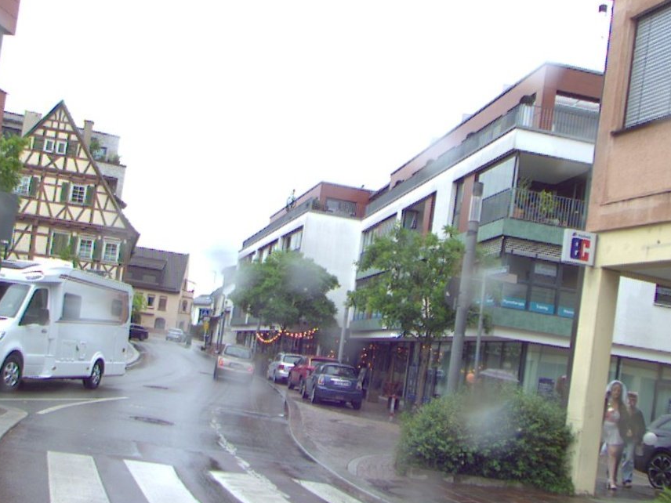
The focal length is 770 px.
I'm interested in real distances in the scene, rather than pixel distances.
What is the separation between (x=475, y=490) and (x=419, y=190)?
27.3 meters

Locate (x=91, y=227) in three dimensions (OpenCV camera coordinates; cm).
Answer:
(-1428, -133, 4441)

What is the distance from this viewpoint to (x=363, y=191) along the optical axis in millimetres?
53070

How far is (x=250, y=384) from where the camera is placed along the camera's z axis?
30.8 metres

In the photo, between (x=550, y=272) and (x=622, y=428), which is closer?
(x=622, y=428)

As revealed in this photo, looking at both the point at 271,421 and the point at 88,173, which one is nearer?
the point at 271,421

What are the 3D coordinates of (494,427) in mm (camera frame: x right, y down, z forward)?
(2165, 2333, 10661)

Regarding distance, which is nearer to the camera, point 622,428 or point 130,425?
point 130,425

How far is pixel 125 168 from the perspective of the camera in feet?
237

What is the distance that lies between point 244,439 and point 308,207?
35385 millimetres

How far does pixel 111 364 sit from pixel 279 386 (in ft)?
54.5

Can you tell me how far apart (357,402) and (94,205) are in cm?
2489

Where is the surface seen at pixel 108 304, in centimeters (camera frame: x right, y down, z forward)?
(-558, 124, 1854)

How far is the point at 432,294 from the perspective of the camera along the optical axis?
23685mm

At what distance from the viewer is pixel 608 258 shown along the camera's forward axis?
35.7 ft

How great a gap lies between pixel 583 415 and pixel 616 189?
2.99 meters

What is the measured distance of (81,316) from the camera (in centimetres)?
1701

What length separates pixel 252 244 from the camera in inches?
2499

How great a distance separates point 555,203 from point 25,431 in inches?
1005

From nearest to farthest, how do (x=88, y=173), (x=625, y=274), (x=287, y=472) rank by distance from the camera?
1. (x=287, y=472)
2. (x=625, y=274)
3. (x=88, y=173)

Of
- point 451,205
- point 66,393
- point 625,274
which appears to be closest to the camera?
point 625,274

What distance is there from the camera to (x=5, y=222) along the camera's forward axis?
1113 centimetres

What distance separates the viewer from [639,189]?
10.6 meters
